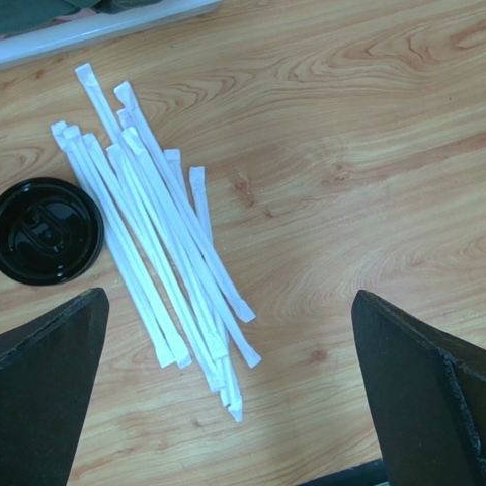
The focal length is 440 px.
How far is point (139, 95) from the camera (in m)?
0.394
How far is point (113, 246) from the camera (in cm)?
39.4
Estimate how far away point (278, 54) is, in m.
0.398
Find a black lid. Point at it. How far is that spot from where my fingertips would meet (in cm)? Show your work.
Where the fingertips would meet: at (229, 301), depth ≈ 14.9 cm
Black lid: at (45, 222), depth ≈ 37.5 cm
Forward = object depth − fingertip depth = 37.5 − 14.9 = 22.6 cm
Right of the fingertips ≈ -16.0 cm
Down from the fingertips ≈ -4.0 cm
Distance = √(forward² + right² + down²) = √(22.6² + (-16.0)² + (-4.0)²) = 28.0 cm
